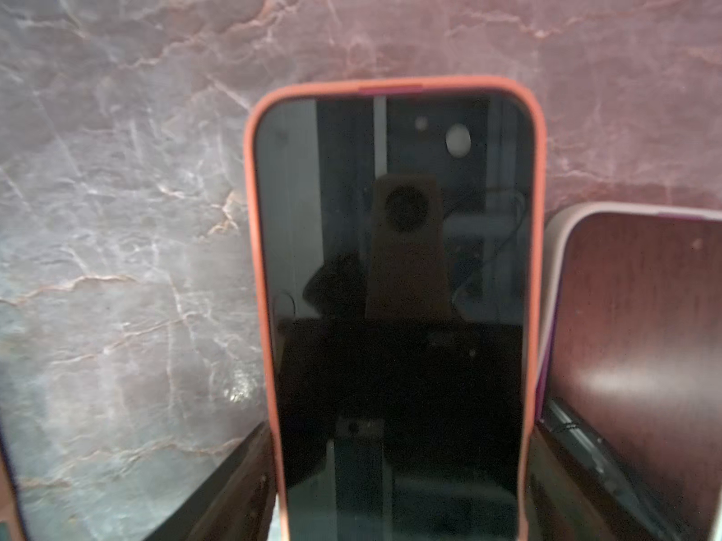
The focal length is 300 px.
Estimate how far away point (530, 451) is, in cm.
8.4
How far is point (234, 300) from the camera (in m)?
0.092
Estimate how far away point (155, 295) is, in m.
0.090
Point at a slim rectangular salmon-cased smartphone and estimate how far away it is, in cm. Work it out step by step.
Position in the image: (359, 164)
Opposite edges: (259, 309), (539, 307)
Apparent size = √((539 − 259)² + (309 − 307)²) = 280 px
Physical size ≈ 7.5 cm
Distance = focal length × physical size / apparent size = 300 × 7.5 / 280 = 8.0 cm
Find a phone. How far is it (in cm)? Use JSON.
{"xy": [663, 278], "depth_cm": 9.8}
